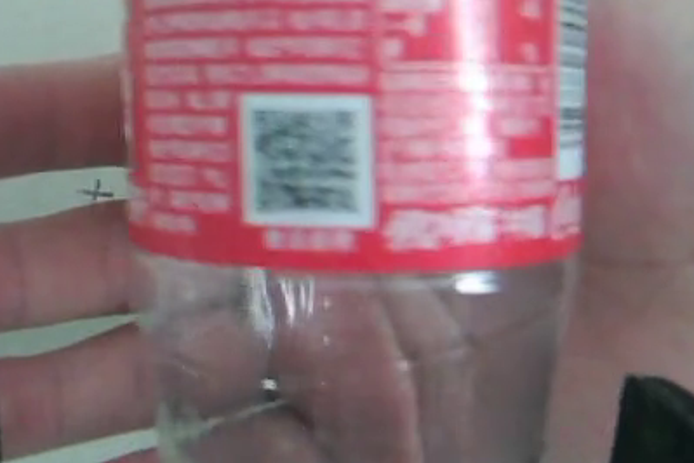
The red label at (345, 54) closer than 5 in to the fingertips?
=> yes
